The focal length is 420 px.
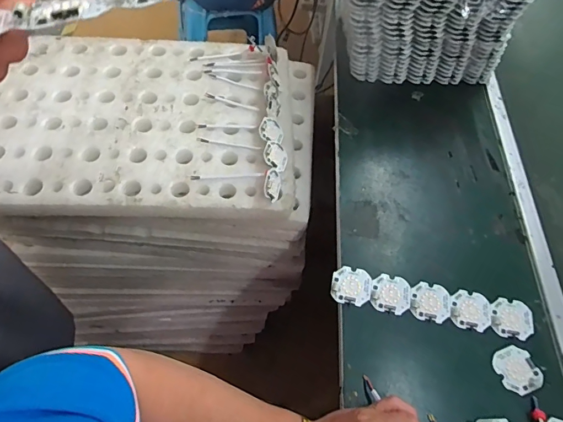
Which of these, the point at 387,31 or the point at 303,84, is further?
the point at 303,84

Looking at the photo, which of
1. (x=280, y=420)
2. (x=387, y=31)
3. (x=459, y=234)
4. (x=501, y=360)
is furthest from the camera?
(x=387, y=31)

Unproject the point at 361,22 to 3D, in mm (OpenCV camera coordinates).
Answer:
(114, -269, 597)

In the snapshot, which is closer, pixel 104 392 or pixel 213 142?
pixel 104 392

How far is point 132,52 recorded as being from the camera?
2.517 feet

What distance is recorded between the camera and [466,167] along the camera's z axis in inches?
24.35

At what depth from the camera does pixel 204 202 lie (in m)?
0.61

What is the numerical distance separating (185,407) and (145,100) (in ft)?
1.68

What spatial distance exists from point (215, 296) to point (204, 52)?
1.683 feet

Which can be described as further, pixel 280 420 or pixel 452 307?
pixel 452 307

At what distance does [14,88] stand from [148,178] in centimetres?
30.4

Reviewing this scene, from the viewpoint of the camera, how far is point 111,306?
0.96 meters

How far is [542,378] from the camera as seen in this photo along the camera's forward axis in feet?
1.52

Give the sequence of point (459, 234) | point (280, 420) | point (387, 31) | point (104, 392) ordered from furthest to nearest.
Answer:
point (387, 31)
point (459, 234)
point (280, 420)
point (104, 392)

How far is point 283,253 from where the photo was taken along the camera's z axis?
2.401ft

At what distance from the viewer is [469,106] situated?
0.67 m

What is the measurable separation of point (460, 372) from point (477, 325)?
59mm

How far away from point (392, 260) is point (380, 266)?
0.064 feet

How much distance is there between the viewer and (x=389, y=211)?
57.1cm

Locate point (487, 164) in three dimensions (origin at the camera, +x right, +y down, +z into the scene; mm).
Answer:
(307, -69, 625)

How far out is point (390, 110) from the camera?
2.228 ft

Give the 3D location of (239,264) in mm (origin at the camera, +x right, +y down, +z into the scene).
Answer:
(-82, 102, 806)

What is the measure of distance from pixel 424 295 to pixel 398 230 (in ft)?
0.31
